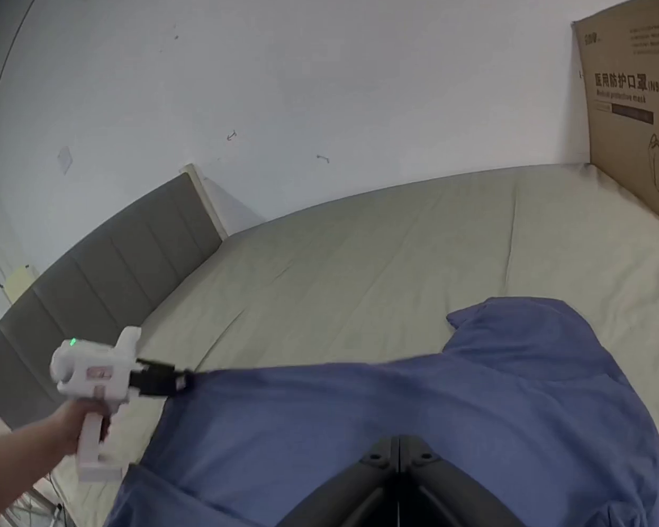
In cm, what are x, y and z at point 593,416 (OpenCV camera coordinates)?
(22.0, 12.3, 16.0)

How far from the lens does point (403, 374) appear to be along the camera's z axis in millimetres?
294

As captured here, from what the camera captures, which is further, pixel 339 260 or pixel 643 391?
pixel 339 260

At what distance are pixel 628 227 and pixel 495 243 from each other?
0.914ft

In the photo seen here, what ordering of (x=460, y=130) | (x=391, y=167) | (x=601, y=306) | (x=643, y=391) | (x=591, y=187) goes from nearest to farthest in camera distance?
(x=643, y=391) < (x=601, y=306) < (x=591, y=187) < (x=460, y=130) < (x=391, y=167)

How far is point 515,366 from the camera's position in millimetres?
243

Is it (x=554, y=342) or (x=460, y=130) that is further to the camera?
(x=460, y=130)

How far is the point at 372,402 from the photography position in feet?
0.923

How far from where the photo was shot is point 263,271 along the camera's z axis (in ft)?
2.526

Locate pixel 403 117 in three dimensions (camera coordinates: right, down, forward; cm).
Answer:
(21.6, -48.8, 90.5)

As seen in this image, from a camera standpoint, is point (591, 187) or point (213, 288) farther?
point (213, 288)

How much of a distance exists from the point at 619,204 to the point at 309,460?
0.759m

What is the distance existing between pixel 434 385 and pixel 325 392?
0.411ft

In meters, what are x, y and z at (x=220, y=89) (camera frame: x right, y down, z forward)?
(-0.452, -0.686, 1.037)

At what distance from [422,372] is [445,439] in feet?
0.274

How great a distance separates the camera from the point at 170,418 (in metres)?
0.393

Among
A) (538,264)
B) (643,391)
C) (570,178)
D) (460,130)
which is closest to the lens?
(643,391)

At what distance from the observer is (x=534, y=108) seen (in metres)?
0.730

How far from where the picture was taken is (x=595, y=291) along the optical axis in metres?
0.287

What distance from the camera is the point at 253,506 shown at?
22.5 cm

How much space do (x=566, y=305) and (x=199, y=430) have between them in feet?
1.659

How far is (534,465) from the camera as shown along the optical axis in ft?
0.517

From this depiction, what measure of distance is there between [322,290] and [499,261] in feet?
1.039
